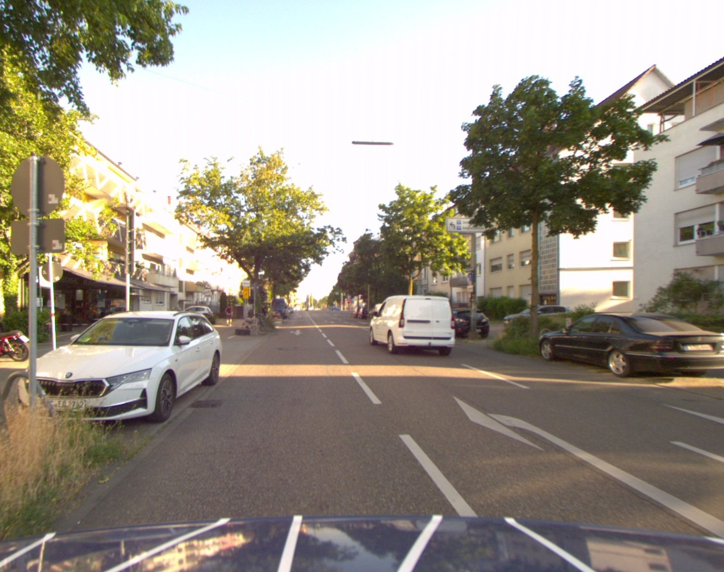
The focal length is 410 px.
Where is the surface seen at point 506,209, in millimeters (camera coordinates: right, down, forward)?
(4013, -2181, 12931)

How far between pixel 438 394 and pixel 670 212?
73.1 ft

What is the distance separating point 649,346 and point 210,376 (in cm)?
880

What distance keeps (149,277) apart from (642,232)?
114ft

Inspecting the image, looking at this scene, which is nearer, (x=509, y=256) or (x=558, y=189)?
(x=558, y=189)

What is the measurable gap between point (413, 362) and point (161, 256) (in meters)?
32.3

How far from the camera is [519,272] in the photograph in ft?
121

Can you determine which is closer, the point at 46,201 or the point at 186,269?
the point at 46,201

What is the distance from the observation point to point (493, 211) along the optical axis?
1559cm

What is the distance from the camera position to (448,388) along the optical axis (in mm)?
8169

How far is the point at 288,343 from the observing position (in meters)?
17.5

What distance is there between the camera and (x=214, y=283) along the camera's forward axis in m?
62.5

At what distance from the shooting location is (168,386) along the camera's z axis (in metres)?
5.25

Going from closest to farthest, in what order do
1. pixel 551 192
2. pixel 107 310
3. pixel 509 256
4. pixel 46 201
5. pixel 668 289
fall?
pixel 46 201
pixel 551 192
pixel 668 289
pixel 107 310
pixel 509 256

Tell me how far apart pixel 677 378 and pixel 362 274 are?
34139mm

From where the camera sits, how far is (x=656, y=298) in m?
24.5

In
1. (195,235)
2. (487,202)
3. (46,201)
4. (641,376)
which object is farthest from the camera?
(195,235)

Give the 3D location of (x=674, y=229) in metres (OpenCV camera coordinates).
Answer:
(15.23, -2.74, 23.61)

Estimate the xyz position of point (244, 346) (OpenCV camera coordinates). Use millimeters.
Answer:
(-4862, 2453, 15989)

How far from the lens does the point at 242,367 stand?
35.2 feet

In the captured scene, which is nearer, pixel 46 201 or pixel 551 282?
pixel 46 201

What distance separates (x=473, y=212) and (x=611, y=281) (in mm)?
21581

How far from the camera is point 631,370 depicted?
9653 millimetres
